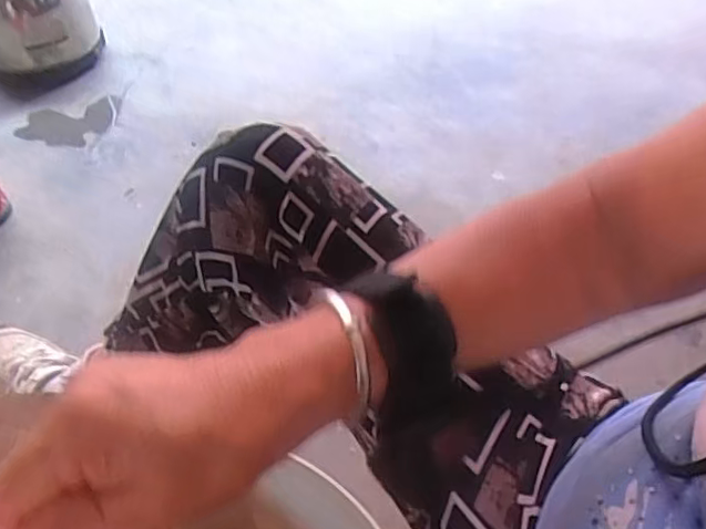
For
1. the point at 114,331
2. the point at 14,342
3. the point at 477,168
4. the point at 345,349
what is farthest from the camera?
the point at 477,168

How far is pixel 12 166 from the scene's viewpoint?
108.1 centimetres

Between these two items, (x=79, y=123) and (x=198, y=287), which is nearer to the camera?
(x=198, y=287)

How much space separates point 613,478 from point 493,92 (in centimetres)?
101.5

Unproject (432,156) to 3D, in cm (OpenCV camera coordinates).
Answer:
(13.4, -18.0, 106.8)

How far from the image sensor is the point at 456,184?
103.6cm

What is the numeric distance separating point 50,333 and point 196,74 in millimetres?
585

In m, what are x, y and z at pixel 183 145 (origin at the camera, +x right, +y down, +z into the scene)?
(-0.279, -0.197, 1.081)

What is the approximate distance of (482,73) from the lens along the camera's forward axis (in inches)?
49.26

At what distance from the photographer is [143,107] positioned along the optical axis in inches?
45.36

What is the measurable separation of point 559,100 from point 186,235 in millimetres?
946

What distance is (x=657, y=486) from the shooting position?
11.35 inches

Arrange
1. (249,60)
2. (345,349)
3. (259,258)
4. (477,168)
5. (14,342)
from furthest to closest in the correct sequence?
(249,60) → (477,168) → (14,342) → (259,258) → (345,349)

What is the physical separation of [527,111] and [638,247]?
3.072 ft

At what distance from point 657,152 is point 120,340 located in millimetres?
468

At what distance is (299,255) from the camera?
440 millimetres

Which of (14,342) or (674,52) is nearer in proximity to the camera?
(14,342)

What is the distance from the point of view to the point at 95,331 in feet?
2.787

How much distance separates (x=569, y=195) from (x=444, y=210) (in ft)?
2.346

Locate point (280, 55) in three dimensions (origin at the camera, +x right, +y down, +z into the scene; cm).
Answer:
(-14.0, -41.3, 128.6)

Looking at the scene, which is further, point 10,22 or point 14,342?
point 10,22

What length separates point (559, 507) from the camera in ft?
1.086
